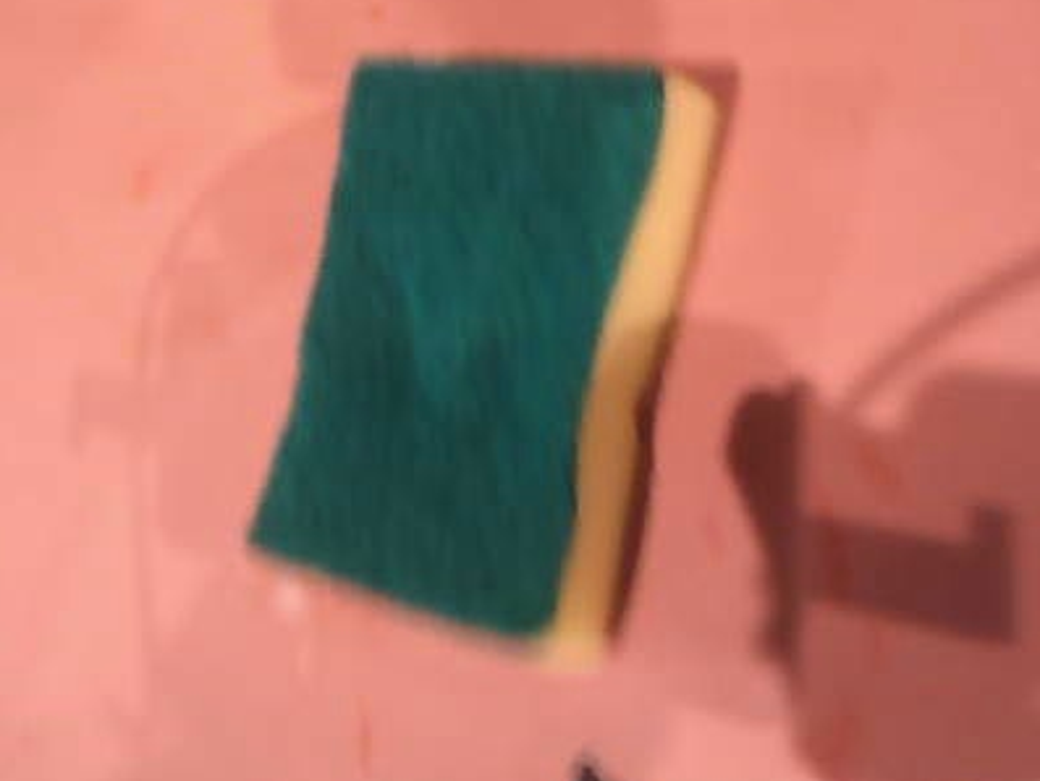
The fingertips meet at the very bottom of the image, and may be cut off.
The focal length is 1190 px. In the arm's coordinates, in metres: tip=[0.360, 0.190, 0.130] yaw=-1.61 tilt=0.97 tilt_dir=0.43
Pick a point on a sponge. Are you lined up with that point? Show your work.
Sponge: at (514, 200)
Where the gripper would land, going straight down: (784, 720)
Error right in the picture ~ -0.033 m
Error up in the picture ~ 0.090 m
Picture right, in the arm's axes = (cos(yaw), sin(yaw)) = (cos(-1.61), sin(-1.61)) = (-0.039, -0.999)
Picture up, in the arm's axes = (-sin(yaw), cos(yaw)) = (0.999, -0.039)
Move = error right * picture right + error up * picture up = -0.033 * (-0.039, -0.999) + 0.090 * (0.999, -0.039) = (0.091, 0.029) m
Goal = tip + move = (0.360, 0.190) + (0.091, 0.029) = (0.451, 0.219) m
Distance to move = sqrt(0.091**2 + 0.029**2) = 0.096 m
Lined up (within 0.02 m)? 0.096 >= 0.02, so no
